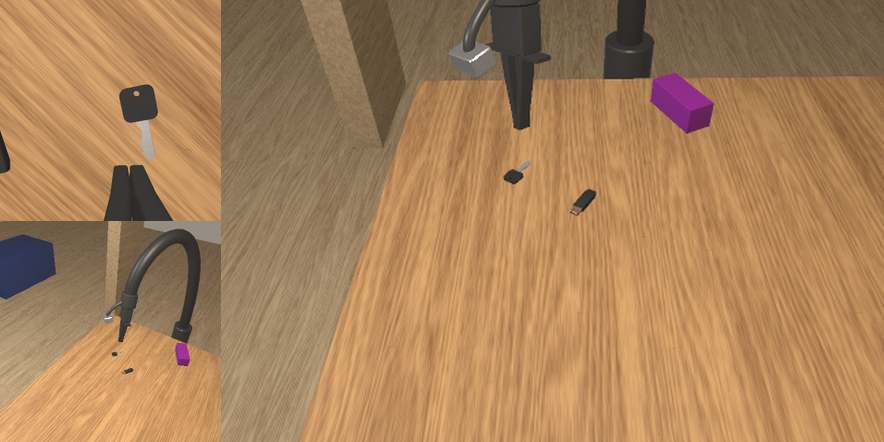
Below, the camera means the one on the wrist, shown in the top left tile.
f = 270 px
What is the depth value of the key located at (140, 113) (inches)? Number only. 7.2
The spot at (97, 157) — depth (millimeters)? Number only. 198
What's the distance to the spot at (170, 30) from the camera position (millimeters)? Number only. 173
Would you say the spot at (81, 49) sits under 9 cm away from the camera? nope
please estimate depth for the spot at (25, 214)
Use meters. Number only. 0.216
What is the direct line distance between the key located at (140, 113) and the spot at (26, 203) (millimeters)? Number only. 117
